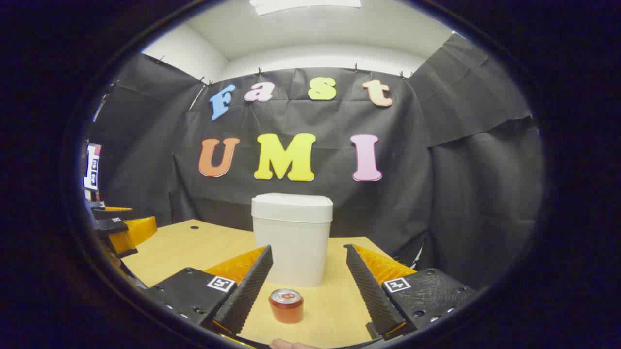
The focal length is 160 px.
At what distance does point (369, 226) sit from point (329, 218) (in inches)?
23.32

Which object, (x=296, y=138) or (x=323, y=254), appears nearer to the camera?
(x=323, y=254)

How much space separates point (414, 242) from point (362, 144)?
77.3 cm

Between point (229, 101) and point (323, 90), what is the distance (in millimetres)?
724

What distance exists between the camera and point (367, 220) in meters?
0.824

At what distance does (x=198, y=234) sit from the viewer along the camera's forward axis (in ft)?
1.964

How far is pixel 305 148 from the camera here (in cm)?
88.5

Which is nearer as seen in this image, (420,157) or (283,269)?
(283,269)

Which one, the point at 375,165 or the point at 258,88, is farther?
the point at 258,88

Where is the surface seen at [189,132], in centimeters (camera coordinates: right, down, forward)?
(-98.7, -42.5, 88.9)

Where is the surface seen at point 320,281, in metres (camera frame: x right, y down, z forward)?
(0.024, 0.338, 0.356)

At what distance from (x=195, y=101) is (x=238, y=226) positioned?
51.46 inches

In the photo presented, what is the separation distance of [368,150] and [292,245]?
0.718 meters

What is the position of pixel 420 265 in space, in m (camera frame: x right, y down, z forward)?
(0.736, 0.664, 0.684)

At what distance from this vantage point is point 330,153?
87.7 centimetres

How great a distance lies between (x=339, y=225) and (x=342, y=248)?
0.189m

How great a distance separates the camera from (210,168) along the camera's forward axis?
34.18 inches

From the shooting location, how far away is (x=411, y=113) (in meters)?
0.805

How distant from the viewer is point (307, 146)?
0.886m

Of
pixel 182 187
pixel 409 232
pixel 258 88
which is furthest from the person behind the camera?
pixel 258 88

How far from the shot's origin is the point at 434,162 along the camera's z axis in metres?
0.709

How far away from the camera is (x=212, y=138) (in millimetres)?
892

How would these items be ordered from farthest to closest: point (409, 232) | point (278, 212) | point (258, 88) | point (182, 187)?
point (258, 88) → point (182, 187) → point (409, 232) → point (278, 212)
